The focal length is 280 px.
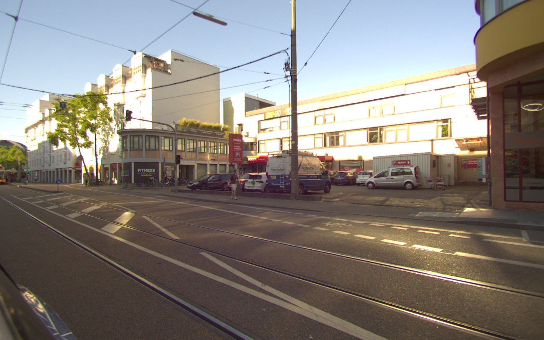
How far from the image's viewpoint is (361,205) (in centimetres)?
959

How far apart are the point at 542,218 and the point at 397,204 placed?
363 cm

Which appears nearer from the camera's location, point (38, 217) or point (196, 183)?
point (38, 217)

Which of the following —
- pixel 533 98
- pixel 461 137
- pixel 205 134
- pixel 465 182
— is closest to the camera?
pixel 533 98

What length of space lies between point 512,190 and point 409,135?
2004 cm

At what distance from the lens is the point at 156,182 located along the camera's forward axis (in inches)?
1093

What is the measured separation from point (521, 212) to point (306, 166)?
11.1 meters

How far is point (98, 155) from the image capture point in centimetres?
5071

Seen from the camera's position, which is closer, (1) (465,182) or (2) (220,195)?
(2) (220,195)

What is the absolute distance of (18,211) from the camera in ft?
29.1

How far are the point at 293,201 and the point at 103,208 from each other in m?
6.69

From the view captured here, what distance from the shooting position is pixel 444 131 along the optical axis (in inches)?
1081

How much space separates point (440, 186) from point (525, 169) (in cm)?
457

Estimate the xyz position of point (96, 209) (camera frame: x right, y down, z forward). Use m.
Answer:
(-5.43, 1.26, 8.96)

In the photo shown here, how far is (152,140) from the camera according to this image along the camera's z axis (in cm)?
3326

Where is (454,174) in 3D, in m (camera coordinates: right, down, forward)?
(16.26, 0.48, 24.61)

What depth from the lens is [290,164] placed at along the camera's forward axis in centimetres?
1613

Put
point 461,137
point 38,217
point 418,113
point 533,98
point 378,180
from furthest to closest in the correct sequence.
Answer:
point 418,113
point 461,137
point 378,180
point 533,98
point 38,217

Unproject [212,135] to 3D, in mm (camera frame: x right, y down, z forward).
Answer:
(-7708, -4591, 39802)

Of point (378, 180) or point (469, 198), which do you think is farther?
point (378, 180)

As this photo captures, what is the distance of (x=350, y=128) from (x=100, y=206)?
2962 centimetres

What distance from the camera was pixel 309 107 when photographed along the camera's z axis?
1480 inches

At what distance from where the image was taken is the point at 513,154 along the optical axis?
11661 millimetres
